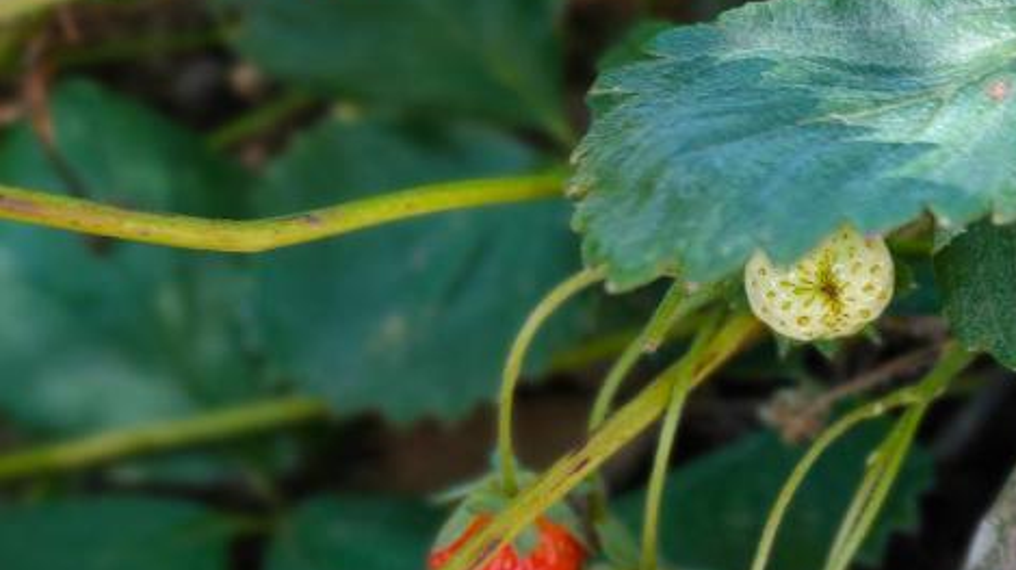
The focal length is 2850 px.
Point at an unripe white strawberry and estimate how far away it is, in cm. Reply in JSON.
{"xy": [824, 287], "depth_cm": 29.0}
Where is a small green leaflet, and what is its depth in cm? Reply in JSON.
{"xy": [845, 113], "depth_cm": 27.9}
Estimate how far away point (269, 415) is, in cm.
43.9
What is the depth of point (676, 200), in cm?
27.3
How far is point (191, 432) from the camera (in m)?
0.44
